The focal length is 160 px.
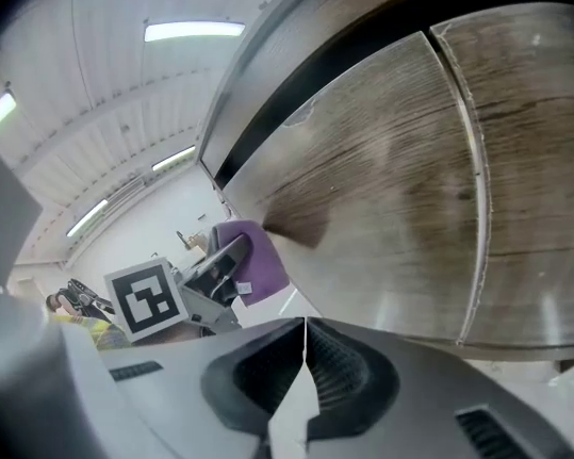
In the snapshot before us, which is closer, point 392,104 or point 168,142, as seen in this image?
point 392,104

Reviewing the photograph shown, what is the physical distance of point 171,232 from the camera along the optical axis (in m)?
4.142

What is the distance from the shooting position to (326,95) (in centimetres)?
11.4

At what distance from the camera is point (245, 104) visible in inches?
6.44

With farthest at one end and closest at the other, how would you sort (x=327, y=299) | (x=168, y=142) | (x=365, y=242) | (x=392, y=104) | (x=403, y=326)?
(x=168, y=142) > (x=327, y=299) > (x=403, y=326) > (x=365, y=242) > (x=392, y=104)

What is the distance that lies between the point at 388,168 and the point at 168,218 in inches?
207.85

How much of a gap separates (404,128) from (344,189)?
8.2cm

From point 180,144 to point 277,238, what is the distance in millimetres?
4584

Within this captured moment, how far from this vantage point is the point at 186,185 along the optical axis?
4.409 metres

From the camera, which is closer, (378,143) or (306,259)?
(378,143)

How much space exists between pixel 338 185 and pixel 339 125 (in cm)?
6.1

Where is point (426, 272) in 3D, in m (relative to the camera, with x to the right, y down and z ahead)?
(0.169, 0.050, 0.150)

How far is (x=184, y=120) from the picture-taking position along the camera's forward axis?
9.663 feet

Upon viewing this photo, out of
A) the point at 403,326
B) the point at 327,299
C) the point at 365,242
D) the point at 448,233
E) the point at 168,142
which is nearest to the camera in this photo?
the point at 448,233

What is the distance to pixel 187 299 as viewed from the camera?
0.475 ft

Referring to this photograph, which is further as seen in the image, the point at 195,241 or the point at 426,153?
the point at 195,241

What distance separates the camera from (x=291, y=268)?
364 mm

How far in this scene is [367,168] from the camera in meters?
0.133

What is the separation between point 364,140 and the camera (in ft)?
0.392

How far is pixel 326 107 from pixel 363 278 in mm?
234

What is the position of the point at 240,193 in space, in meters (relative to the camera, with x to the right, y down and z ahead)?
(-0.087, -0.067, 0.295)

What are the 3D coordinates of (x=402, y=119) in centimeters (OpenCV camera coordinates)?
(8.4, -8.5, 9.1)

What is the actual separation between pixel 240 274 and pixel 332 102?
232 mm
